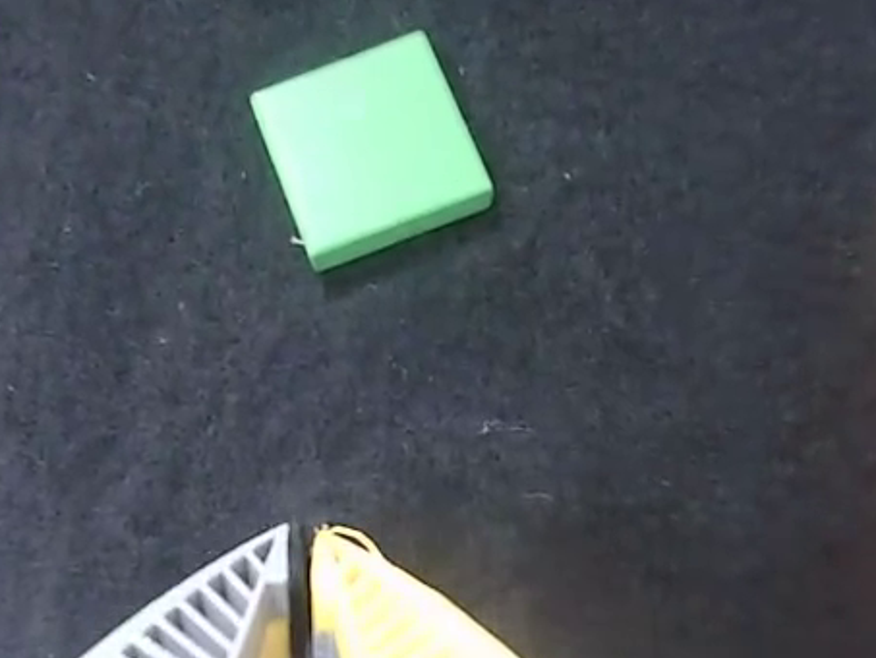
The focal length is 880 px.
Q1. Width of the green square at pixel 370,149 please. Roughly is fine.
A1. Just about 3 cm.

